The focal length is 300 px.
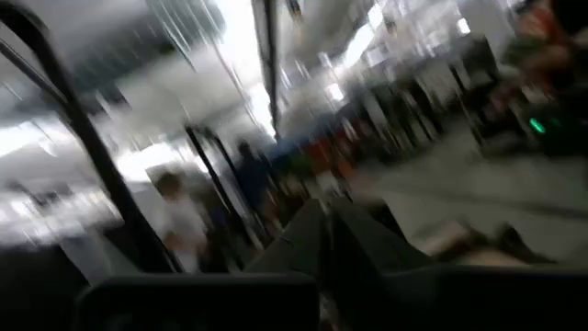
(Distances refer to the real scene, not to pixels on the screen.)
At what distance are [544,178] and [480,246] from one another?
8.254 ft

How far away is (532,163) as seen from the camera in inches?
113.56

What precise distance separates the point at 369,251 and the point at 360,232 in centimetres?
1.1

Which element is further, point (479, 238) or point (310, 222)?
point (479, 238)

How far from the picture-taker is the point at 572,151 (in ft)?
8.752

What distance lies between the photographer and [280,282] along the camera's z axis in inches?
1.43

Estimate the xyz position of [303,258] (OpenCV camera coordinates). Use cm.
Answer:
(0.2, 2.0, 6.5)

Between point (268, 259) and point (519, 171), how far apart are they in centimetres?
354.8

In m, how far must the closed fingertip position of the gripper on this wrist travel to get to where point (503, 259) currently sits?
0.692

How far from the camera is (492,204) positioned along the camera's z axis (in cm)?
257.1

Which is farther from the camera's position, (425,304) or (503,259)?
(503,259)

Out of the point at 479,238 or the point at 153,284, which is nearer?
the point at 153,284

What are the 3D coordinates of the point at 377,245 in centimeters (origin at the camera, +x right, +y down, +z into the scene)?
(2.0, 1.9, 7.2)

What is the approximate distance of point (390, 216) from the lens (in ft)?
7.784

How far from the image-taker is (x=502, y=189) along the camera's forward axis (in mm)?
2717

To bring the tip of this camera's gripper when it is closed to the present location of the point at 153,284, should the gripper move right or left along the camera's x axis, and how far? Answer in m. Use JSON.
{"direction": "left", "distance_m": 0.027}

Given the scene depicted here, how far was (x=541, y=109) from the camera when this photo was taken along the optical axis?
111.77 inches

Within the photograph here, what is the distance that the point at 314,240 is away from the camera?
75 millimetres

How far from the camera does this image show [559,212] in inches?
80.61

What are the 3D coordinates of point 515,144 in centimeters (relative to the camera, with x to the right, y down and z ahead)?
(253.5, -24.0, 336.9)

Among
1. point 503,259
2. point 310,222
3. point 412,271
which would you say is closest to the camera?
point 412,271

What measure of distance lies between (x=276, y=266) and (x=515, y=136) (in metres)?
4.163

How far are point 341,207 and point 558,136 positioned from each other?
363.6 centimetres

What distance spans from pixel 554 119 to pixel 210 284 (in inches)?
144.67

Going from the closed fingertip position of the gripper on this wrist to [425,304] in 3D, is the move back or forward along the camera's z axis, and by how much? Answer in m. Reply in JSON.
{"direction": "back", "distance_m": 0.065}

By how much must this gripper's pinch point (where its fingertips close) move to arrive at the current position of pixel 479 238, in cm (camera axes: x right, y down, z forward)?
(43.8, 15.7, 60.6)

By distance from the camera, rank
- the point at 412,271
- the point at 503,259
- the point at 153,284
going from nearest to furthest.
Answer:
the point at 153,284, the point at 412,271, the point at 503,259
